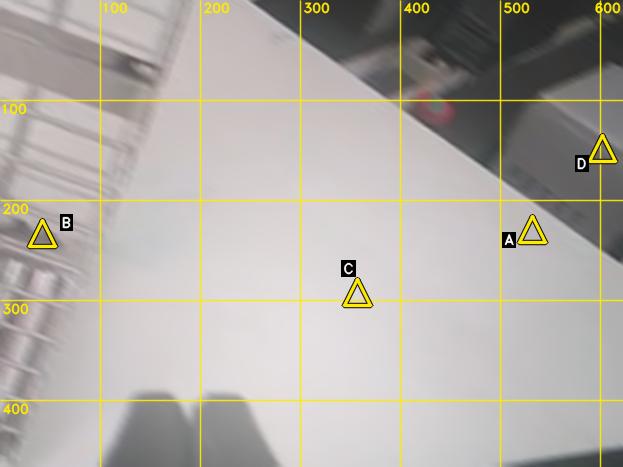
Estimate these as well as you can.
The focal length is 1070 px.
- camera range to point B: 55.3 centimetres.
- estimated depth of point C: 63.5 centimetres.
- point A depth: 78.1 centimetres.
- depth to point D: 212.1 centimetres.
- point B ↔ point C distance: 19.0 centimetres.
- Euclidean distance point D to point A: 140.4 centimetres.
